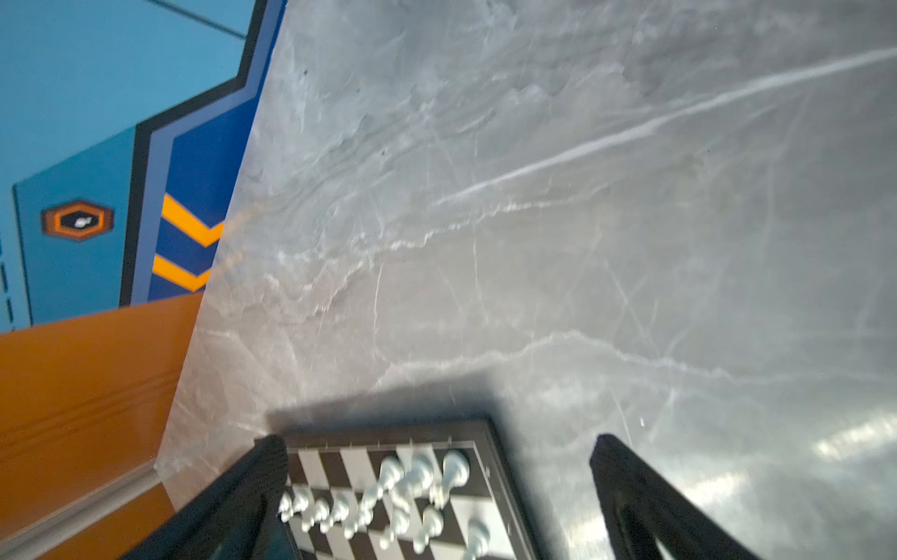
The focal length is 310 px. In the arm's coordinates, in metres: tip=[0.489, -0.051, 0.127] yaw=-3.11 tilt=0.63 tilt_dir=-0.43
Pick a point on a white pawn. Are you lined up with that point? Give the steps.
White pawn: pixel (434, 523)
Spot straight below the gripper: (536, 328)
Error right in the image ≈ -0.055 m
Error up in the image ≈ -0.139 m
Image right, in the arm's axes = (cos(yaw), sin(yaw)) = (cos(-3.11), sin(-3.11)) = (-1.000, -0.032)
Image up, in the arm's axes = (-sin(yaw), cos(yaw)) = (0.032, -1.000)
Move = error right × image right + error up × image up = -0.055 × (-1.000, -0.032) + (-0.139) × (0.032, -1.000) = (0.051, 0.141) m
Goal = tip + move = (0.489, -0.051) + (0.051, 0.141) = (0.540, 0.090) m
Length of the move = √(0.051² + 0.141²) = 0.150 m
Lined up (within 0.02 m)? 0.150 ≥ 0.02, so no
